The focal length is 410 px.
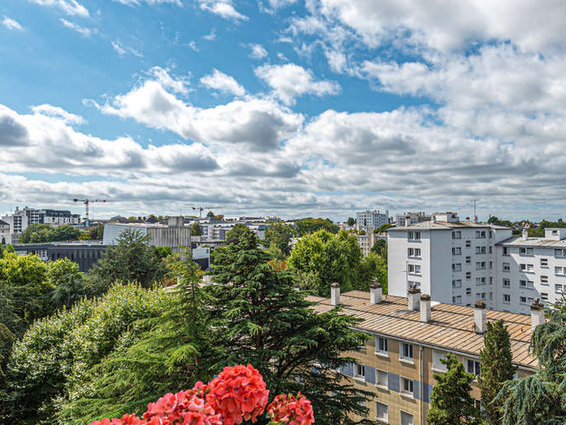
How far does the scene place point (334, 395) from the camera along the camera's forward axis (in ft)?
38.3

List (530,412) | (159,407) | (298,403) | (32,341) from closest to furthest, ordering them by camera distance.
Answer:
1. (159,407)
2. (298,403)
3. (530,412)
4. (32,341)

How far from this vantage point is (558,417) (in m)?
8.72

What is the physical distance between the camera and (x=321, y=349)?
37.6ft

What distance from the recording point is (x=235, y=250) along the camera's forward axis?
40.7ft

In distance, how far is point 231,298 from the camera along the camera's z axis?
1187 centimetres

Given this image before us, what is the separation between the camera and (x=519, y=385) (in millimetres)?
9332

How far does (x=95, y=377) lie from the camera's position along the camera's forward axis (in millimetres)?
15533

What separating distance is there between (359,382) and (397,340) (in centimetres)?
360

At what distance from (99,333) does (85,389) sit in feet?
11.0

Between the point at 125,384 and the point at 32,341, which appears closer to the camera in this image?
the point at 125,384

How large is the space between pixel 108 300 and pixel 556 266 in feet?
121

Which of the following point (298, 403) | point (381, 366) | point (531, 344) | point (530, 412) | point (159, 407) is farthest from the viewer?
point (381, 366)

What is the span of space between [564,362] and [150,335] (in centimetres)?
1084

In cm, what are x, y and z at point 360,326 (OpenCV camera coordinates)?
(392, 566, 1962)

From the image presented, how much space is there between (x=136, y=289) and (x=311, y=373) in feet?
46.8

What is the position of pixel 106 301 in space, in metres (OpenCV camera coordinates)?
(-8.14, 4.37, 21.43)

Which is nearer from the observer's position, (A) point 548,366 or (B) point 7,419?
(A) point 548,366

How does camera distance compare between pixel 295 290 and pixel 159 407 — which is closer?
pixel 159 407

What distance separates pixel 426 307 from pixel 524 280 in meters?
27.0

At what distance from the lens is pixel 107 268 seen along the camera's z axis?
35.6 meters

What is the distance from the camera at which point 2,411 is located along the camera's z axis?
20071mm

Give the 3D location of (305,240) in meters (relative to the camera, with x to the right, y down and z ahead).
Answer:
(2.97, 3.39, 47.17)
